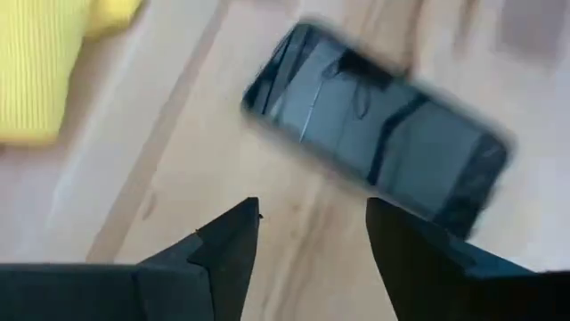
<question>To get the microfiber cloth @ [46, 26] out of the picture by the shortest sideways route, do I slide it left or right?</question>
<answer>Left.</answer>
<question>From the middle of the image, which direction, left or right, should a sideways sweep go so that it reaches the border having never met the microfiber cloth @ [46, 26]?</question>
<answer>Right.</answer>
